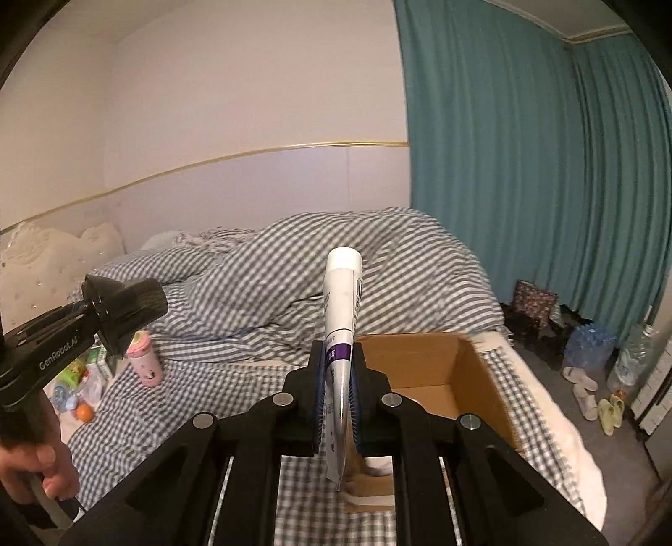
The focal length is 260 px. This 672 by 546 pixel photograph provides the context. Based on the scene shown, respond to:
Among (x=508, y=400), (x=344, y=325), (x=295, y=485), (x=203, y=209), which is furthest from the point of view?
(x=203, y=209)

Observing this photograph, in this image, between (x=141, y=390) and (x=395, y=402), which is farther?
(x=141, y=390)

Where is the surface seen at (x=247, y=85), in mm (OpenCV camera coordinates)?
(-484, -1073, 1059)

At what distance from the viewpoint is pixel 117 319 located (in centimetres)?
10.3

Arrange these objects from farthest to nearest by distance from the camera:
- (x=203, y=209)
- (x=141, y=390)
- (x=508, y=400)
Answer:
(x=203, y=209) → (x=141, y=390) → (x=508, y=400)

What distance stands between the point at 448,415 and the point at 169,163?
1763mm

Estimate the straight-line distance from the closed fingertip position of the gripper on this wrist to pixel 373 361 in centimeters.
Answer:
37.0

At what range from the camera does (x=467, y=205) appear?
1.358 metres

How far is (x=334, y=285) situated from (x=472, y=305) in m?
0.552

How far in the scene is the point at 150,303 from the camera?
0.121 m

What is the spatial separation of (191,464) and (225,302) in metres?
0.569

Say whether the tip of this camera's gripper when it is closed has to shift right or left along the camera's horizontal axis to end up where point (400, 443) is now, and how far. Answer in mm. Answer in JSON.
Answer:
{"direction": "right", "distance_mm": 17}

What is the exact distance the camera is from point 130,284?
0.392ft

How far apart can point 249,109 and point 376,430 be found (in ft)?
4.968

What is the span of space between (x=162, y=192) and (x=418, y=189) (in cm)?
153.7

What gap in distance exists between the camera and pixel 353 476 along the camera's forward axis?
216 mm

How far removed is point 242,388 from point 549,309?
202.4 centimetres

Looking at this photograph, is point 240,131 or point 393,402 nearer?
point 393,402

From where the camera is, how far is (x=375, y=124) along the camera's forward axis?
1.159m

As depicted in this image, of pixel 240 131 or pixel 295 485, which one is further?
pixel 240 131

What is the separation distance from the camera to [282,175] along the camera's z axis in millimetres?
1272

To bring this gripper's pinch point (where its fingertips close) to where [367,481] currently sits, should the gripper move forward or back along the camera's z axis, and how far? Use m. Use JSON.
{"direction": "forward", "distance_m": 0.080}

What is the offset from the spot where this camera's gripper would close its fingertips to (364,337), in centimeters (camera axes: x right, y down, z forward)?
(5.0, 6.3, 32.5)

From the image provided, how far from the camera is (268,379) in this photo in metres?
0.571

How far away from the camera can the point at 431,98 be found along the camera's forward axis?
3.618ft

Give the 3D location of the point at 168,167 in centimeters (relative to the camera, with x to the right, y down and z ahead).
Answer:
(-102.1, -69.9, 122.9)

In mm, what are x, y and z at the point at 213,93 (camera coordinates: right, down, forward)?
(-700, -1077, 1062)
